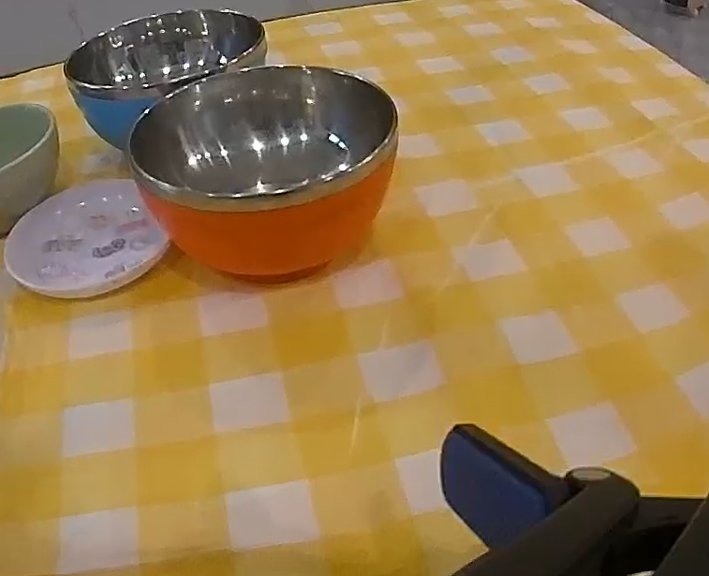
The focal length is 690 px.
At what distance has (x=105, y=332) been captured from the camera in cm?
31.9

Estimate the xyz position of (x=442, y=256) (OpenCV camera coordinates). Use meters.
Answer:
(0.044, -0.016, 0.352)

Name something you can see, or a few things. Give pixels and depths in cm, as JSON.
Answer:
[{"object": "orange bowl", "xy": [264, 169], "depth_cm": 35.3}]

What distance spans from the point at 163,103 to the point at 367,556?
0.796 feet

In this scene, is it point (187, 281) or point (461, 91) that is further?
point (461, 91)

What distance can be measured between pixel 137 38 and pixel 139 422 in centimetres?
27.8

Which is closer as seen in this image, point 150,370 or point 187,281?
point 150,370

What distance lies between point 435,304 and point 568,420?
0.284ft

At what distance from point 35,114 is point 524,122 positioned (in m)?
0.315

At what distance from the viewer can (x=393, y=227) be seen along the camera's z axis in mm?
371

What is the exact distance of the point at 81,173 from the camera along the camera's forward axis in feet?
1.405

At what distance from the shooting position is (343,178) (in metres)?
0.284

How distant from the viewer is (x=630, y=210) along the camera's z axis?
37.6cm

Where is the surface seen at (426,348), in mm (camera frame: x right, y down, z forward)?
(32, 26, 305)

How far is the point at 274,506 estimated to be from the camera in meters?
0.248

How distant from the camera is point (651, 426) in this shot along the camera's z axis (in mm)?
267

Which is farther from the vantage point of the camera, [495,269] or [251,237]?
[495,269]

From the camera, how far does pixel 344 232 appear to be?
31.1 cm
